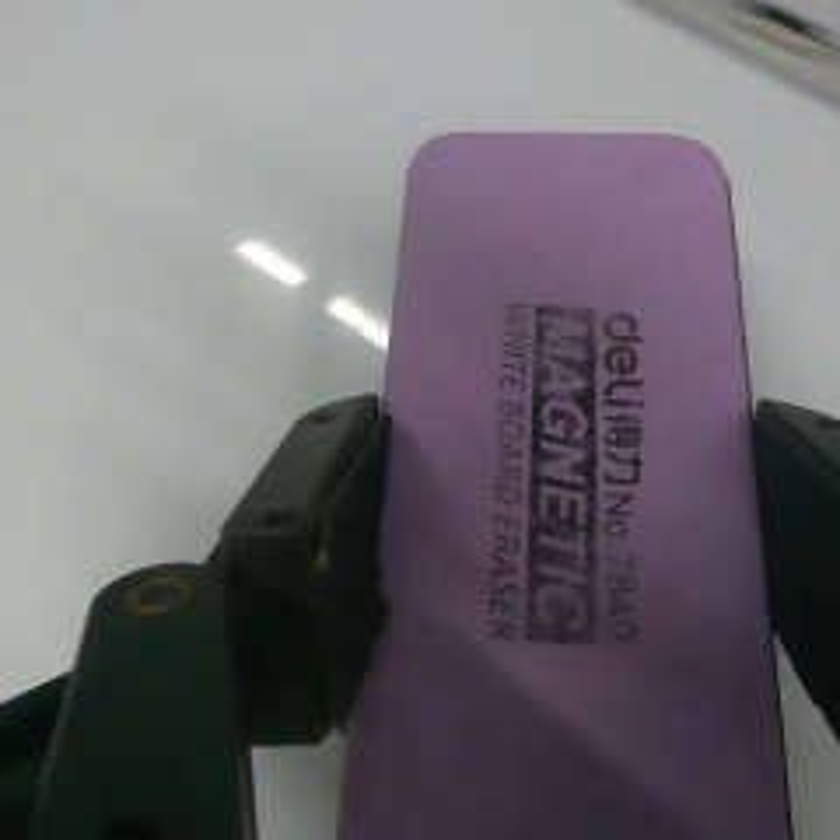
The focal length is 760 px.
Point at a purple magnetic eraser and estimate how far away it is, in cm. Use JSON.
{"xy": [565, 715], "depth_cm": 7.7}
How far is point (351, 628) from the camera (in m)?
0.075
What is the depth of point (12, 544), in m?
0.120
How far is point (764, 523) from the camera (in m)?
0.085
